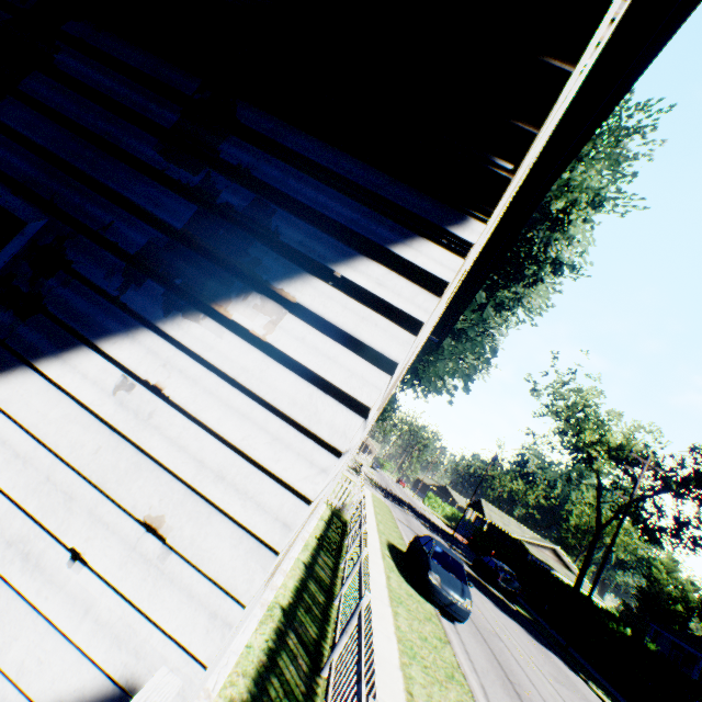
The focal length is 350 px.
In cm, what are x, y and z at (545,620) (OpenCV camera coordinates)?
(1448, 2003, 2611)

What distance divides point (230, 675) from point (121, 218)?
532 cm

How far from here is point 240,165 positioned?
1952 millimetres

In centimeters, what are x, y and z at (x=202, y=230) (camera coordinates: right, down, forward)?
(-78, -63, 185)

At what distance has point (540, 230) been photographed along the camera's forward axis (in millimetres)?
16969

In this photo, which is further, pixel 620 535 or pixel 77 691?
pixel 620 535

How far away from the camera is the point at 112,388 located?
1.65m

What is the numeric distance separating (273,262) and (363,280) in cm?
47

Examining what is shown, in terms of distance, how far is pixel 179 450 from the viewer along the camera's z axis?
1564 mm

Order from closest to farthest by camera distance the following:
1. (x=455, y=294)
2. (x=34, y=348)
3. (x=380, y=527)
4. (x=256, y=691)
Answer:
(x=34, y=348)
(x=256, y=691)
(x=455, y=294)
(x=380, y=527)

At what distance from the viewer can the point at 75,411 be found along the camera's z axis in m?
1.62

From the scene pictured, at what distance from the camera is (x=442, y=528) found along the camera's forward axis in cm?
4509

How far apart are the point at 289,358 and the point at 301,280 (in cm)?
40

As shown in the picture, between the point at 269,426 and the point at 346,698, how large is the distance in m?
4.47

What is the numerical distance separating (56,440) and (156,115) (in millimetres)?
1857

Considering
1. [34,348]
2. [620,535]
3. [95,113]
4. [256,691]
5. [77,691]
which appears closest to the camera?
[77,691]

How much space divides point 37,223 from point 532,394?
4417 centimetres

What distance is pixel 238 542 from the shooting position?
146 cm

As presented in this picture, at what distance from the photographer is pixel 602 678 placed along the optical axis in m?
18.3

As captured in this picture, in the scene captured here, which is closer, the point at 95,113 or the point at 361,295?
the point at 361,295

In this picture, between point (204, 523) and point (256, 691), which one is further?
point (256, 691)

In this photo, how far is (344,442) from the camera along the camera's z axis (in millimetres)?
1552

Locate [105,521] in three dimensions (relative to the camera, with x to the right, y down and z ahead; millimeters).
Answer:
(-1046, 727, 1497)
